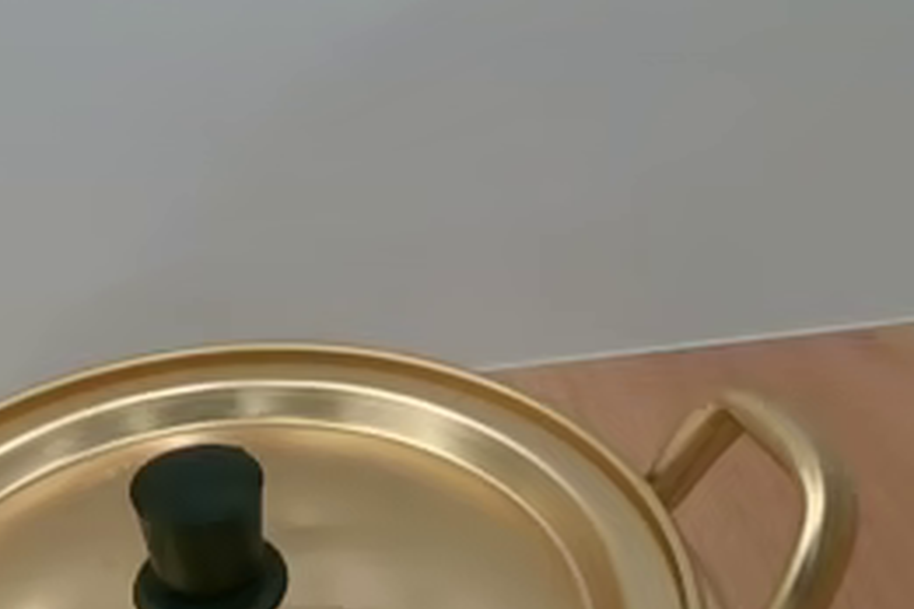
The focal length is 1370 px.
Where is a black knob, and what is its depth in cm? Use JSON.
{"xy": [204, 530], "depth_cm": 22.5}
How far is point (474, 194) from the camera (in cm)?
41.8
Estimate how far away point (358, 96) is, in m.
0.399
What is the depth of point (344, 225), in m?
0.420
